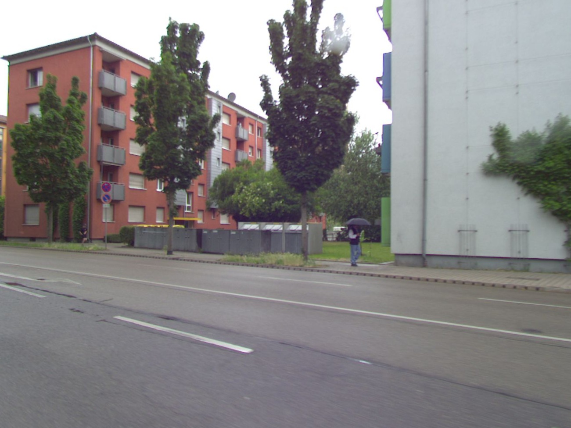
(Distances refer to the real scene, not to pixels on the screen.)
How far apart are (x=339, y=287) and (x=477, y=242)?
22.0 ft

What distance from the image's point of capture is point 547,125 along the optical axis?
14.5 m

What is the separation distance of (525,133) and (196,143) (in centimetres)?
1476

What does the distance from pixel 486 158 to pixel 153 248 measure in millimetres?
18014

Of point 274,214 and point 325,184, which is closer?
point 325,184

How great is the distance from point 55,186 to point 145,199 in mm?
9850

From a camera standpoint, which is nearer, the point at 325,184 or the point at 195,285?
the point at 195,285

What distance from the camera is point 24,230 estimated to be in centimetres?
3521

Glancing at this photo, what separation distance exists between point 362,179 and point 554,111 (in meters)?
28.7

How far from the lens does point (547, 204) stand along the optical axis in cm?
1418

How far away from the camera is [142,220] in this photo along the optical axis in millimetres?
37263

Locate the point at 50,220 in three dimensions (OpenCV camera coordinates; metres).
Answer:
(-18.30, 0.49, 33.59)

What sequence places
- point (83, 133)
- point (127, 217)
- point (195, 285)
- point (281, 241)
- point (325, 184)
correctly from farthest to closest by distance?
point (127, 217) → point (83, 133) → point (281, 241) → point (325, 184) → point (195, 285)

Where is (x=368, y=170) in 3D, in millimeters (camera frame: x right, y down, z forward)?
(8029, -4089, 42857)

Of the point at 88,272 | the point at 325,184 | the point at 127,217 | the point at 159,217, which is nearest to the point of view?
the point at 88,272

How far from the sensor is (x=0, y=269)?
15728 mm

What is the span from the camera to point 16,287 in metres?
11.0

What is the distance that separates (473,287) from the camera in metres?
11.7

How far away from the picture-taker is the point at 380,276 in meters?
13.9

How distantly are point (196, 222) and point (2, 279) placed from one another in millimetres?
29874

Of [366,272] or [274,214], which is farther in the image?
[274,214]

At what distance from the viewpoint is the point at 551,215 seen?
14324mm

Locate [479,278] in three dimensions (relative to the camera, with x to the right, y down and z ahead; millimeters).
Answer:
(5672, 1839, 12980)
